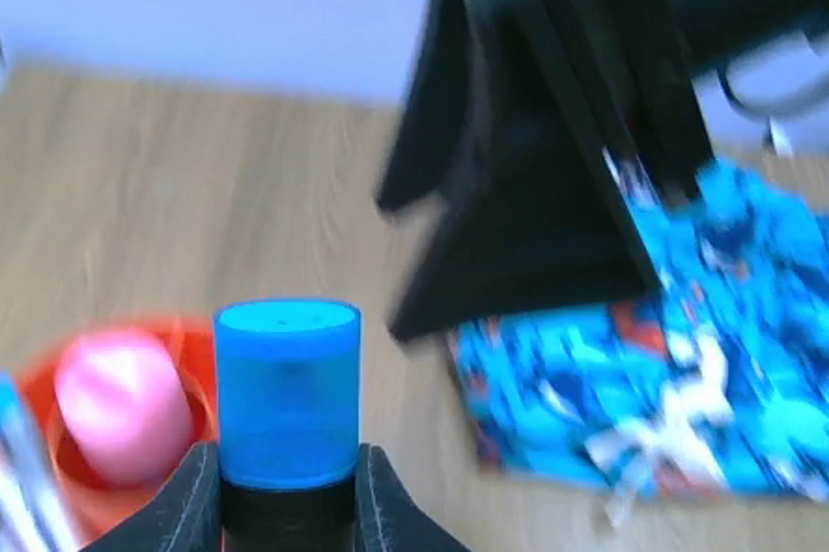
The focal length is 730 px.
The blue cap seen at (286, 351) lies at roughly twelve centimetres from the camera.
